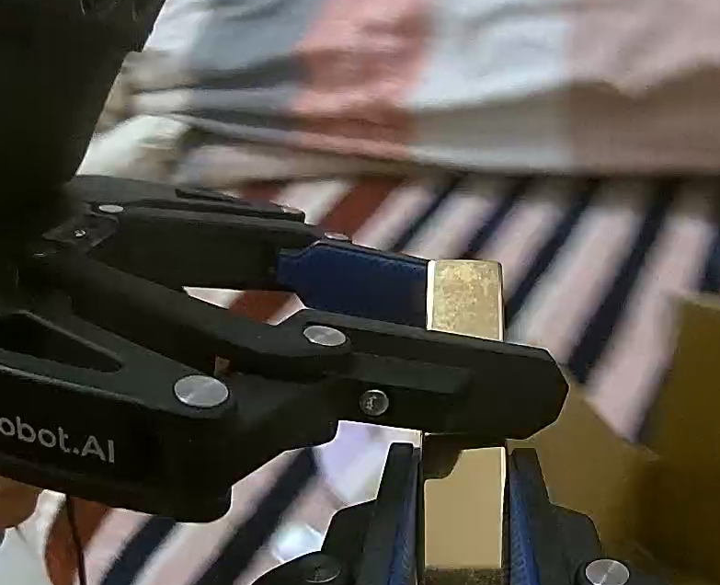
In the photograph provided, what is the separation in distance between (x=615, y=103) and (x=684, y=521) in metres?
0.35

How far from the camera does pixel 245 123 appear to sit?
2.239 feet

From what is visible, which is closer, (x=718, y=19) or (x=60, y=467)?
(x=60, y=467)

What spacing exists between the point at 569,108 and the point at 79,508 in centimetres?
54.3

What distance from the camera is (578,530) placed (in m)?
0.09

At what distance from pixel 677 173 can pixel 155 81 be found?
0.70 m

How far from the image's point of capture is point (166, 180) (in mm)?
755

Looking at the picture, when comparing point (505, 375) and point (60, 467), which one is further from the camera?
point (505, 375)

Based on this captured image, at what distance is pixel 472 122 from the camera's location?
51.7 cm

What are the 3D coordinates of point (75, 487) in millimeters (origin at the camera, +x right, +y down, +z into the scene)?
(-39, 25, 66)

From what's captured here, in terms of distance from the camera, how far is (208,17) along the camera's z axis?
28.17 inches

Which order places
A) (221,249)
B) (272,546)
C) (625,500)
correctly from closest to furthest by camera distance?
1. (221,249)
2. (625,500)
3. (272,546)

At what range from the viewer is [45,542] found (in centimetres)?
41.1

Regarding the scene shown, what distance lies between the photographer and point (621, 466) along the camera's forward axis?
197 millimetres

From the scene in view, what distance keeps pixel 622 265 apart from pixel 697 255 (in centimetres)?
6.4

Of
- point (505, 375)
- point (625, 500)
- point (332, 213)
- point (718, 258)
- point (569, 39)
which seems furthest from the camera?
point (332, 213)

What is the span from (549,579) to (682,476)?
0.534 ft

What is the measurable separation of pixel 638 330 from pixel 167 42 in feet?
2.37

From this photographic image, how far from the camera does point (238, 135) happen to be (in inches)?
27.40

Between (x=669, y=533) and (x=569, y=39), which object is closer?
(x=669, y=533)

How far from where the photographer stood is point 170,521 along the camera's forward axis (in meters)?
0.38

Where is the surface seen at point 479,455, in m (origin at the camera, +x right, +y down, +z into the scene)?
(0.022, 0.030, 0.101)

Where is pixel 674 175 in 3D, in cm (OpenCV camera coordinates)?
(29.6, -11.7, 47.5)
